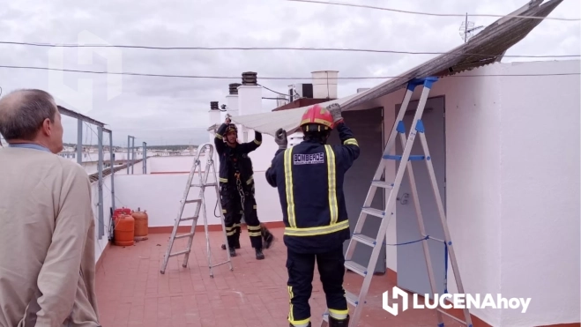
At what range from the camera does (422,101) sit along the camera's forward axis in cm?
434

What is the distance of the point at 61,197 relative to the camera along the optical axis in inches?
76.8

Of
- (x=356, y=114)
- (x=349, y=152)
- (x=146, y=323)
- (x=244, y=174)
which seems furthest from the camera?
(x=244, y=174)

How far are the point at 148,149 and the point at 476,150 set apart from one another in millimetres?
16491

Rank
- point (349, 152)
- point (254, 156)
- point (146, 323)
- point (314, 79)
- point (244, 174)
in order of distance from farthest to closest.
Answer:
1. point (254, 156)
2. point (314, 79)
3. point (244, 174)
4. point (146, 323)
5. point (349, 152)

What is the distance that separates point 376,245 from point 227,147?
425 cm

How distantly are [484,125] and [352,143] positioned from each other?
1150 mm

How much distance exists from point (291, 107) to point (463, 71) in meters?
6.73

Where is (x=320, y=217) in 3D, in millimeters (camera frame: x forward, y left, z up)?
(3971, -227, -408)

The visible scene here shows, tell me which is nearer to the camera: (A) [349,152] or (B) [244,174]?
(A) [349,152]

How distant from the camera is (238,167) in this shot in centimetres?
812

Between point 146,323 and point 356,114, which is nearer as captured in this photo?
point 146,323

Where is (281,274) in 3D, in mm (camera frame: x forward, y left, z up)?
(7082, 119, -1502)

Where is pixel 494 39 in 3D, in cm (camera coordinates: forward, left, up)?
(443, -172, 105)

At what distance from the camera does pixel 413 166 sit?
5.58 metres

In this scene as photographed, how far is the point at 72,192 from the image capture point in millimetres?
1959

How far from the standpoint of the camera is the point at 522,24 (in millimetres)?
4527

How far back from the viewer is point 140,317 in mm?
5395

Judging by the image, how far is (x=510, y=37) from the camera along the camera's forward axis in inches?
188

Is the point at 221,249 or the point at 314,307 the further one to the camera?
the point at 221,249

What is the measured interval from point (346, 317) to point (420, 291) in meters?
1.71

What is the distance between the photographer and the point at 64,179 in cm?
197

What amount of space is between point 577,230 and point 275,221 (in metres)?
7.13
